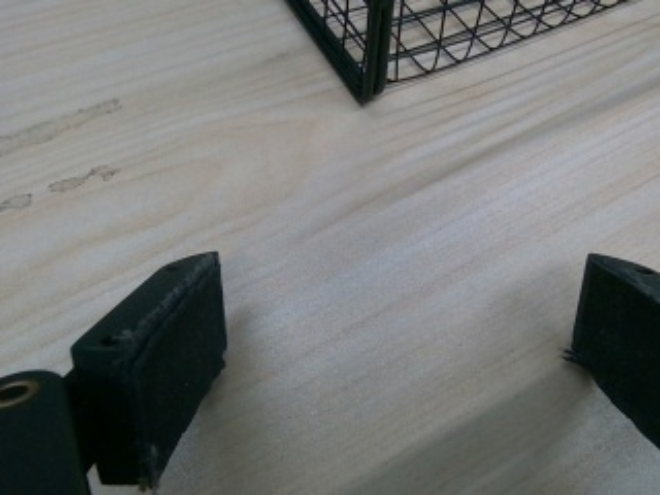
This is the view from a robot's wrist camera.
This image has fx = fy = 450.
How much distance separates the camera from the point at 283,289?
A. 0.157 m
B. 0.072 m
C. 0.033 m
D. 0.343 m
A.
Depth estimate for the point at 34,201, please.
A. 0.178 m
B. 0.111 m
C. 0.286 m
A.
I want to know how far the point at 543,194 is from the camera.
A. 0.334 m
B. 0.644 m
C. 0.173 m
C.
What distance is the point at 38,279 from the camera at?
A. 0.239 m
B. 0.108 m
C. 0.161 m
C.
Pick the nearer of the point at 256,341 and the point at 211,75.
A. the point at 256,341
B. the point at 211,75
A.
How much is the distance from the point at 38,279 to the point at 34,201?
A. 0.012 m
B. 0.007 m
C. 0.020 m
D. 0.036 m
D.
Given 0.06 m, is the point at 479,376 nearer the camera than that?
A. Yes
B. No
B.
